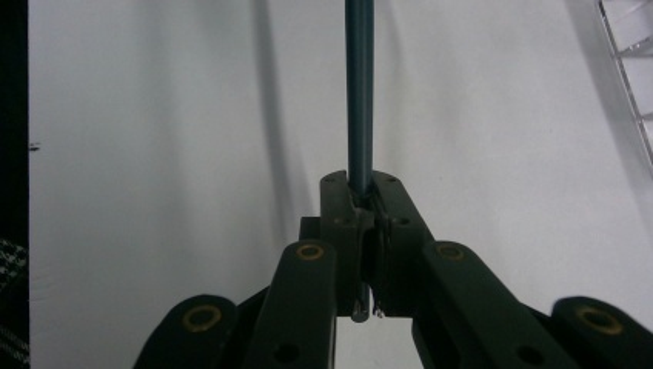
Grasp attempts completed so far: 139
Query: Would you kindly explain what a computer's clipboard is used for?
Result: A clipboard temporarily stores copied or cut content so that it can be pasted elsewhere.
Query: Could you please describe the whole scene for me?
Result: A black two-jawed gripper reaches in from the bottom of the view, holding a slim, dark blue-grey rod. Beneath it is a pale, mostly empty surface with soft shadows. Part of a wire frame shows at the upper right, and there is a dark area with some black-and-white patterned material at the left edge.
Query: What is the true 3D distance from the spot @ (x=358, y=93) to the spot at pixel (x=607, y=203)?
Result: about 18.0cm
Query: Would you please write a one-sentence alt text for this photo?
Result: A black robotic gripper holds a slim, dark blue-grey rod above a white surface.
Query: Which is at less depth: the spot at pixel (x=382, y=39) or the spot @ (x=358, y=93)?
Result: the spot @ (x=358, y=93)
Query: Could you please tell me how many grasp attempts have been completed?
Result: 139 grasp attempts
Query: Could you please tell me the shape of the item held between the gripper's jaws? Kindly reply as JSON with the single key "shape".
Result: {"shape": "long, thin rod"}
